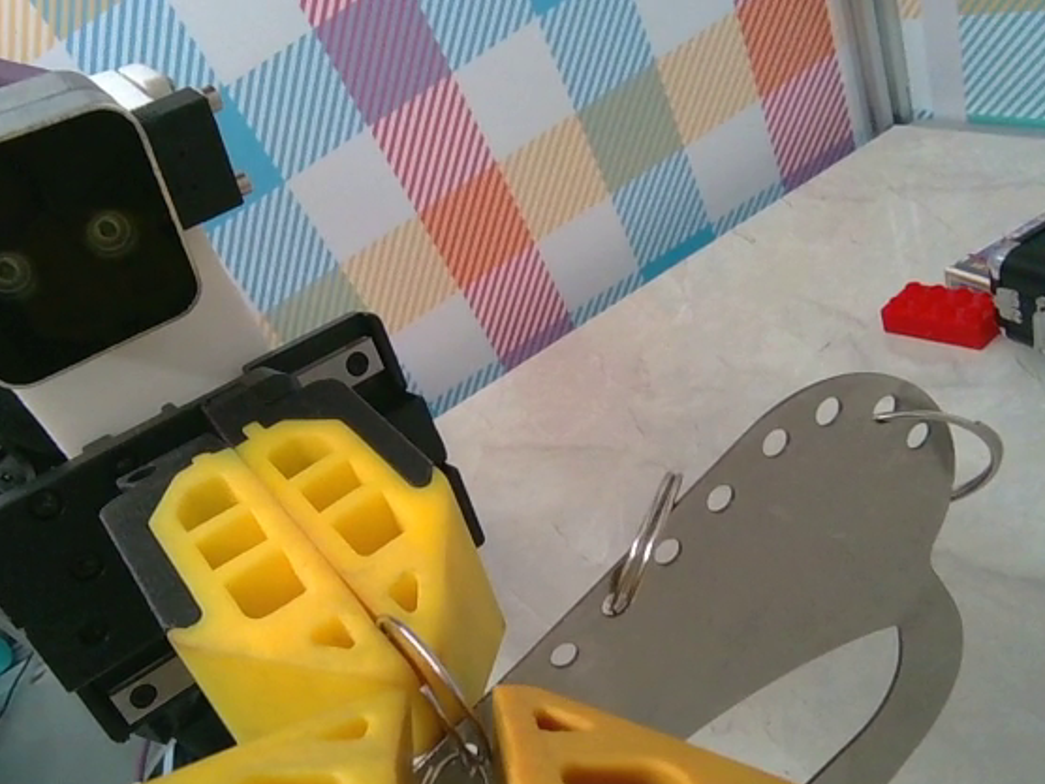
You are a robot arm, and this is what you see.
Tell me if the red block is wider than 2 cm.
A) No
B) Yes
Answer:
B)
